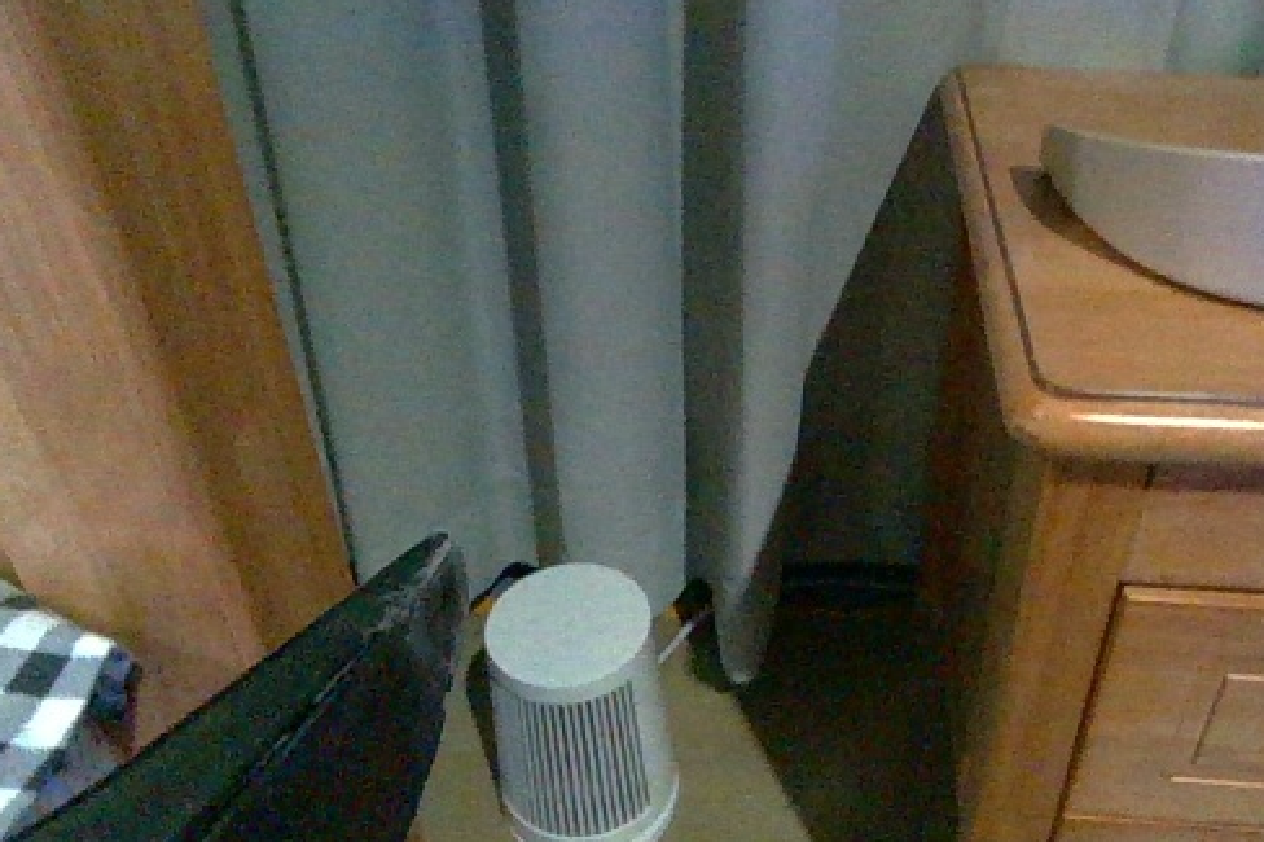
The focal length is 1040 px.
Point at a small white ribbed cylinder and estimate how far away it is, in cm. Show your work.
Pixel: (576, 713)
Edge pixels: (493, 730), (667, 706)
Apparent span = √((667 - 493)² + (730 - 706)²) = 176 px
Actual span ≈ 13.2 cm
Depth = focal length · actual span / apparent span = 1040 · 13.2 / 176 = 78.0 cm
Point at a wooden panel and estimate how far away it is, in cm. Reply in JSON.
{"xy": [86, 247], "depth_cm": 23.6}
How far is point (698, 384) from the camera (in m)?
0.79
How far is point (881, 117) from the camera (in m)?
0.71
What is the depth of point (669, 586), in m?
0.86
